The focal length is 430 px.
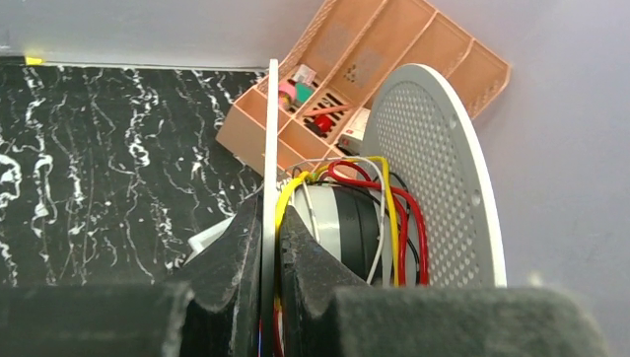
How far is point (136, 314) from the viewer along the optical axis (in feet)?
0.103

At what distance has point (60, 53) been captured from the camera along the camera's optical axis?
632 millimetres

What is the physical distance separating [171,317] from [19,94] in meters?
0.686

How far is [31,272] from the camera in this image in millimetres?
458

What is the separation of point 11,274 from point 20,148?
17.5 cm

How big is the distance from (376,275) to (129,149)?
537mm

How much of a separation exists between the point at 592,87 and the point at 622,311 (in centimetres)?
34.4

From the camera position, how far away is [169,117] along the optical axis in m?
0.680

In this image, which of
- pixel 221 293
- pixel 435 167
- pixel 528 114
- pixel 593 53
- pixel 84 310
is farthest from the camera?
pixel 528 114

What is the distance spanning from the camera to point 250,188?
685 millimetres

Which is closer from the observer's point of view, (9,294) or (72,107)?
(9,294)

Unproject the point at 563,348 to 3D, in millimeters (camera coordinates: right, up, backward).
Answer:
(18, -12, -33)

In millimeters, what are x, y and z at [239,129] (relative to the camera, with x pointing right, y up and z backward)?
(-122, 78, -672)

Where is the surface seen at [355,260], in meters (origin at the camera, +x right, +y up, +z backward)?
(0.016, -0.033, -0.174)

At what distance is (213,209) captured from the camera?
62.9cm

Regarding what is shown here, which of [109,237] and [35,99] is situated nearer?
[109,237]

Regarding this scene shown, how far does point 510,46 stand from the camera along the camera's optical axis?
0.770 m

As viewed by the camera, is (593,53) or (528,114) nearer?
(593,53)

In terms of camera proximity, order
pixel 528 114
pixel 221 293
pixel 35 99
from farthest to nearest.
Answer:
pixel 528 114
pixel 35 99
pixel 221 293

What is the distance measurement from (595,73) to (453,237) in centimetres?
68.2

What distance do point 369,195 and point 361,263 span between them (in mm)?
31

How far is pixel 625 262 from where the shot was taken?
68.1 centimetres

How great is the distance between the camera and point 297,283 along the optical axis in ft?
0.264
